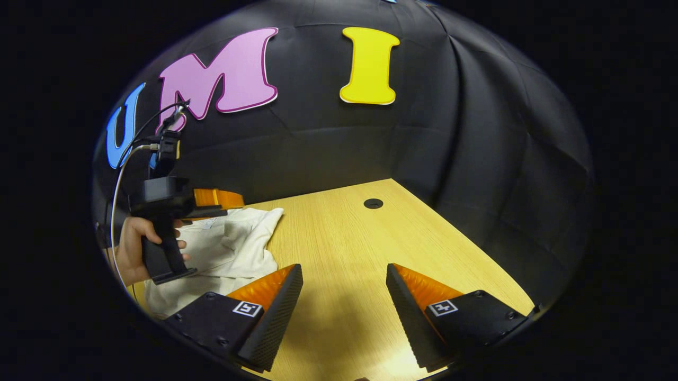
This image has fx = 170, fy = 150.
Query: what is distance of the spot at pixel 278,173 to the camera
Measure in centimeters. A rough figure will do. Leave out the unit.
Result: 48
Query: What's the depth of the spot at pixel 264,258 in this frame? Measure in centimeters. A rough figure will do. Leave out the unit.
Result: 30
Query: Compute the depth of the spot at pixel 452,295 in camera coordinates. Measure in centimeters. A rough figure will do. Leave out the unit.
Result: 8
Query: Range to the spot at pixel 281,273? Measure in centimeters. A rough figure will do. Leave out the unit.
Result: 12
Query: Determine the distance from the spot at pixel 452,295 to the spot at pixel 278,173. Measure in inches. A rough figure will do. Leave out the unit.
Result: 20
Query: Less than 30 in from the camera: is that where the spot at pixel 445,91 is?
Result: Yes
